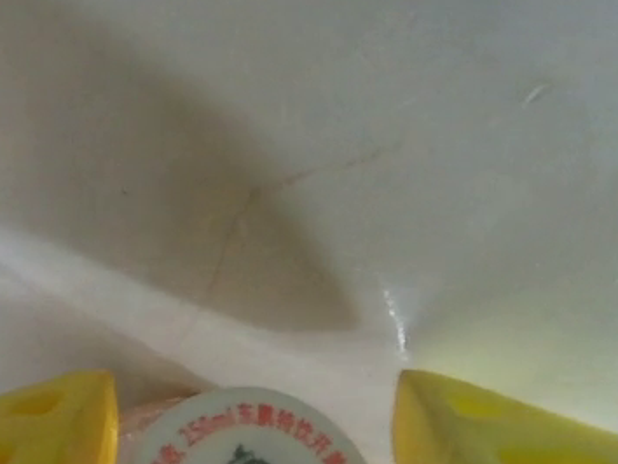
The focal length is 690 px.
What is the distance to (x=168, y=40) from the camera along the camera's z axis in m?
0.06

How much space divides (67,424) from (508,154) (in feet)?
0.18

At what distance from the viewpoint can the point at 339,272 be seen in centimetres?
8.5

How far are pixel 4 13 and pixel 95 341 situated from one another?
2.65 inches

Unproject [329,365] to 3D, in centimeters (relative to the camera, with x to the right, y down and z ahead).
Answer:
(0.3, 1.9, 10.4)

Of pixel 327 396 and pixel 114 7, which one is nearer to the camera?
pixel 114 7

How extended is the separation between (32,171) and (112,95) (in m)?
0.02

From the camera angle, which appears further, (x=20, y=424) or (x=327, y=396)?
(x=327, y=396)

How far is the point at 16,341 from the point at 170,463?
60mm

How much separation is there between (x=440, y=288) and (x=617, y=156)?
0.03 m

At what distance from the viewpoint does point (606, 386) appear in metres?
0.09

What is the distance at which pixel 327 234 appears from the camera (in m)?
0.08

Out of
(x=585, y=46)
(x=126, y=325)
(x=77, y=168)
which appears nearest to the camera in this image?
(x=585, y=46)

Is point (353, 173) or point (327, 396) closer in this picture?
point (353, 173)

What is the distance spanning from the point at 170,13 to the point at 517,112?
0.106 ft

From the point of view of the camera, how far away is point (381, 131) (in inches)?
2.59

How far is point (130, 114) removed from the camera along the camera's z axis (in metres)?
0.07

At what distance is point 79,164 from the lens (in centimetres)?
8.1

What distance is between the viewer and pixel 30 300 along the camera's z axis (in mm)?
113

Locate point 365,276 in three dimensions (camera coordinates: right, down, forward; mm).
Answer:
(7, 5, 85)

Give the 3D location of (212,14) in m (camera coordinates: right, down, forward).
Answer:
(-0.009, -0.020, 0.059)

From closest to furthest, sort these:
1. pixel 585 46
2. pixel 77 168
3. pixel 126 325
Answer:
pixel 585 46, pixel 77 168, pixel 126 325

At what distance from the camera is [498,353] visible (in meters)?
0.09
